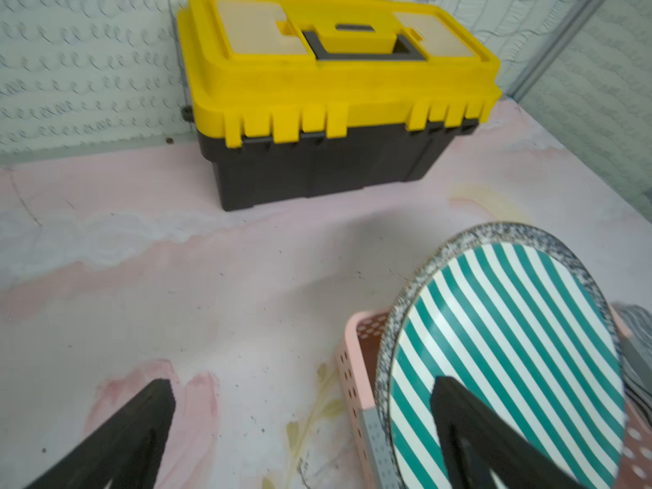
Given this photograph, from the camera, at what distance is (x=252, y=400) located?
259 millimetres

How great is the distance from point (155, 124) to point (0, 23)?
0.15 meters

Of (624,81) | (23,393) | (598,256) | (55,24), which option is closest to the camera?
(23,393)

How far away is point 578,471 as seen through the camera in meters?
0.27

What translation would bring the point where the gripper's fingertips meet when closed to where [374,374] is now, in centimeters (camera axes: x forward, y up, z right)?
(15.2, -5.8, 4.9)

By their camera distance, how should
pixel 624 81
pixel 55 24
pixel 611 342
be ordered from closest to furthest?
pixel 55 24, pixel 611 342, pixel 624 81

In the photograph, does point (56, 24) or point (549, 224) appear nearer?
point (56, 24)

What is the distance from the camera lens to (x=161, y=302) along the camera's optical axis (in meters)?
0.28

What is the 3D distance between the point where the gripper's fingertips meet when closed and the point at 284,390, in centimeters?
19.7

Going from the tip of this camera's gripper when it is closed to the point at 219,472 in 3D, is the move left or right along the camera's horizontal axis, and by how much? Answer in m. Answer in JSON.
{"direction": "left", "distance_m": 0.082}

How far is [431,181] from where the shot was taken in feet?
1.55

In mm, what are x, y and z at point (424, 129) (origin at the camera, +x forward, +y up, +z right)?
(327, 125, 112)

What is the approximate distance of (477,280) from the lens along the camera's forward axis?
270mm

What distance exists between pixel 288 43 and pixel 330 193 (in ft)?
0.63

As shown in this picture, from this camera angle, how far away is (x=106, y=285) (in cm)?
27.4

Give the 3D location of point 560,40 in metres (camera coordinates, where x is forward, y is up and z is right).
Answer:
(0.642, 0.420, 0.513)

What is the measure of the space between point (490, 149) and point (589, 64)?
33.2 centimetres

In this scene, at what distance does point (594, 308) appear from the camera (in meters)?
0.30

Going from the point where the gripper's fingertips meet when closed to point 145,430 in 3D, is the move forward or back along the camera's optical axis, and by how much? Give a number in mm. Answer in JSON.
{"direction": "back", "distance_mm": 18}

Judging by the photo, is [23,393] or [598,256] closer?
[23,393]

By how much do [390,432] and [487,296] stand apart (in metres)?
0.14

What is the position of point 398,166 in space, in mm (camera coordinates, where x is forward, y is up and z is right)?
(405, 106, 102)

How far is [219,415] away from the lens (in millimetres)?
246

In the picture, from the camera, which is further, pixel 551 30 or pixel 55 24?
pixel 551 30

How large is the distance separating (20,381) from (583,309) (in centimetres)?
53.4

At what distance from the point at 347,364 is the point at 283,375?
66mm

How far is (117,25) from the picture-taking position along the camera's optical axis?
0.27m
